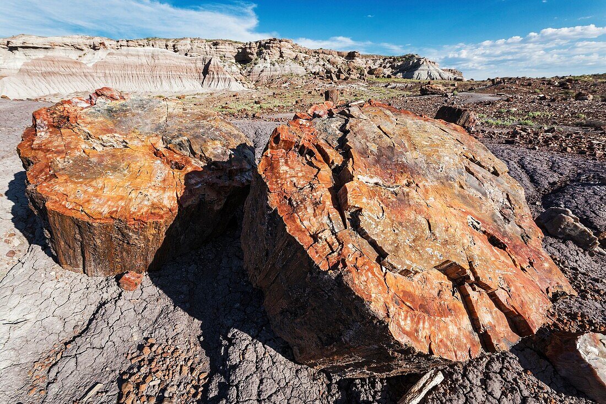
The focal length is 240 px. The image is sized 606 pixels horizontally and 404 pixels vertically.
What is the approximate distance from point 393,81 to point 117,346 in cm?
4297

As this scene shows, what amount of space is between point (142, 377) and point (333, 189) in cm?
301

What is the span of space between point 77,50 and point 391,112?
39.0 m

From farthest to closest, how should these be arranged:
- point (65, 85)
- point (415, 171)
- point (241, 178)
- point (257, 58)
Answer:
point (257, 58), point (65, 85), point (241, 178), point (415, 171)

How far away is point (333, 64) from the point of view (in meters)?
44.0

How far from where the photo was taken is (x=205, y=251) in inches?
154

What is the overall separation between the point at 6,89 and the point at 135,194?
111ft

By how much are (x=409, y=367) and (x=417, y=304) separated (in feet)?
2.57

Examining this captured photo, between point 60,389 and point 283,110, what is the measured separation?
14950mm

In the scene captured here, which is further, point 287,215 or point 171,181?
point 171,181

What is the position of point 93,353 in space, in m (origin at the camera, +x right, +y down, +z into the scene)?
(-2.62, 1.90, 2.98)

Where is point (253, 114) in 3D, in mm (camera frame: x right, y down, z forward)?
(-2788, -4867, 13336)

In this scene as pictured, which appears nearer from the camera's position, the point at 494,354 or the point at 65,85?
the point at 494,354

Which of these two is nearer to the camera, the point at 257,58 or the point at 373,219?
the point at 373,219

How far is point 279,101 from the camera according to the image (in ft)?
64.7

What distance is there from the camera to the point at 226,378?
2.59 meters

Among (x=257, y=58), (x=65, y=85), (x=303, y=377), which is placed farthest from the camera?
(x=257, y=58)

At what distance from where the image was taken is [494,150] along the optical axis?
6.90 m

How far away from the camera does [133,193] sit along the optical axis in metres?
3.21

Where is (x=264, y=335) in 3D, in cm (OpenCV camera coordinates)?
(-45, 158, 282)

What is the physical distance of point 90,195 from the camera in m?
3.09

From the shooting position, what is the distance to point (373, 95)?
2386cm

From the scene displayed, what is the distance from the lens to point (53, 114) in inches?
151
